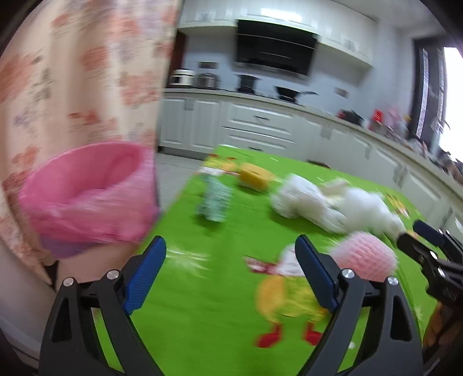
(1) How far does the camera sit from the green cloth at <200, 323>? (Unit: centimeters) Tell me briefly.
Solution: 13.2 cm.
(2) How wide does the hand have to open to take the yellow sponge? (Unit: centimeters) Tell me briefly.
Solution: It's about 5.9 cm across.
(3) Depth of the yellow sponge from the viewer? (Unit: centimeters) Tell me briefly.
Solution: Maybe 33.0 cm.
